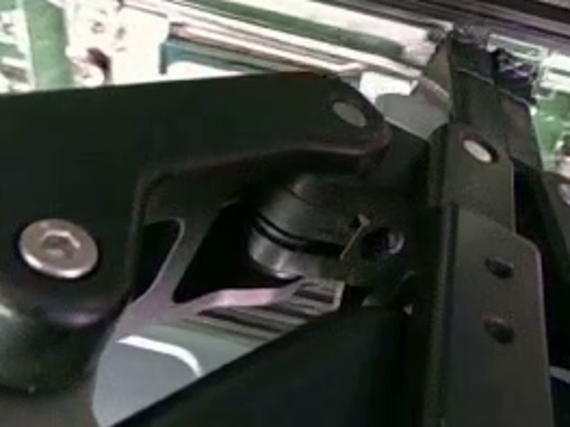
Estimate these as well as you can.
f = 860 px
Q1. Range to the point at (542, 72), in m?
A1. I'd estimate 0.164 meters.

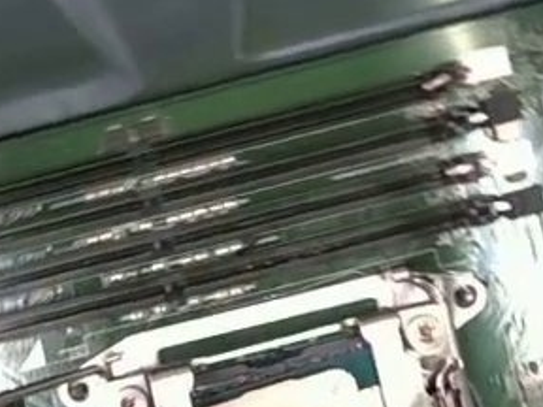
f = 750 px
Q2. Range to the point at (327, 364), in m?
A2. I'd estimate 0.172 meters.

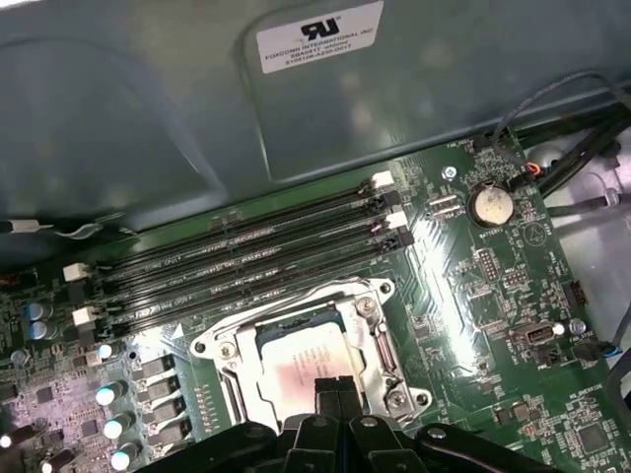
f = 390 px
Q3. Range to the coin battery at (487, 205), in m?
A3. I'd estimate 0.198 meters.

